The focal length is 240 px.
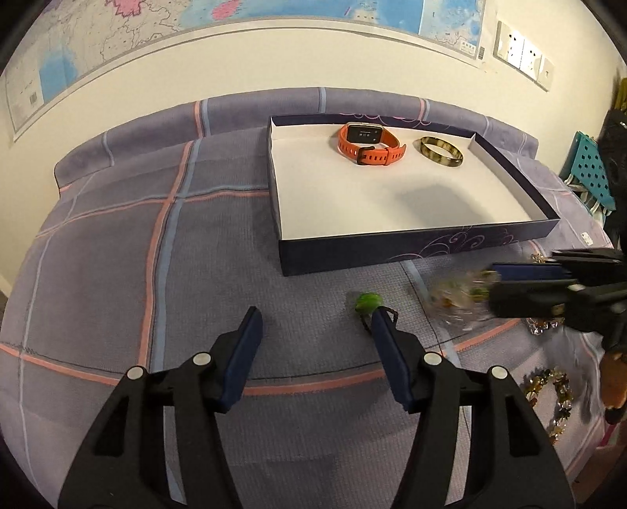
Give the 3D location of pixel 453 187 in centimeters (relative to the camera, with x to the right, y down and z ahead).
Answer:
(14.3, -6.7, 21.5)

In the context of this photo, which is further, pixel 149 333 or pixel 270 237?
pixel 270 237

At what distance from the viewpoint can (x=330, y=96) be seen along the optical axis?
286 mm

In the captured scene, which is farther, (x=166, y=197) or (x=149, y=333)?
(x=166, y=197)

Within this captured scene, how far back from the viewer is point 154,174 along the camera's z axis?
0.676 ft

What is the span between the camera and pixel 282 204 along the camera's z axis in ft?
0.596

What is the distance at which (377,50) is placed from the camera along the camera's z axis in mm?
252

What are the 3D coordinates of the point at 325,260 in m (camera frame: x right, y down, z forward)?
(0.006, 0.004, 0.137)

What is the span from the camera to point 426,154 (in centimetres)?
24.8

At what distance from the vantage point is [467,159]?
26.5cm

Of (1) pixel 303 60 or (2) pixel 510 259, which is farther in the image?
(1) pixel 303 60

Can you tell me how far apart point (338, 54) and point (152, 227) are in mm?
319

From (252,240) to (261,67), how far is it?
0.862ft

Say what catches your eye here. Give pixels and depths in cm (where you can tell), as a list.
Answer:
- dark blue tray [411,251]: 14.6 cm
- teal perforated basket [588,168]
- purple checked cloth [117,255]: 14.0 cm
- orange watch [370,144]
- blurred clear-and-gold bead bracelet [458,296]
- green hair tie [368,302]

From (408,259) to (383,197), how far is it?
0.214ft

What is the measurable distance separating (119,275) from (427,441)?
0.635ft

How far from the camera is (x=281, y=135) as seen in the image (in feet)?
0.803

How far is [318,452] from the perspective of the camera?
82mm
